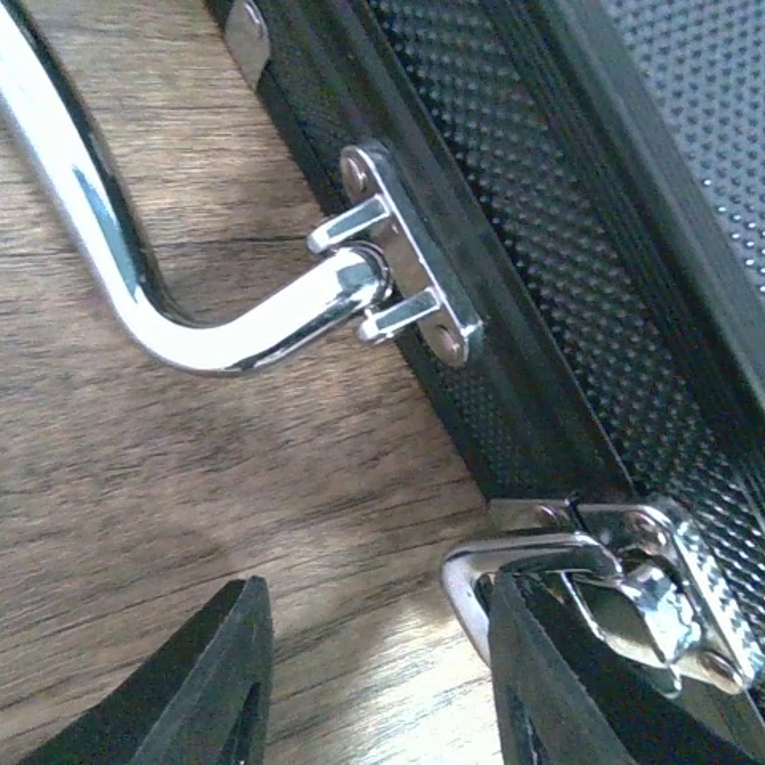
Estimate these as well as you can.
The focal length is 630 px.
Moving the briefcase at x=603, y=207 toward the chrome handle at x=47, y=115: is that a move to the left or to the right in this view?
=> left
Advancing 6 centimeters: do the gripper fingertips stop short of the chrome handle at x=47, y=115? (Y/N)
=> N
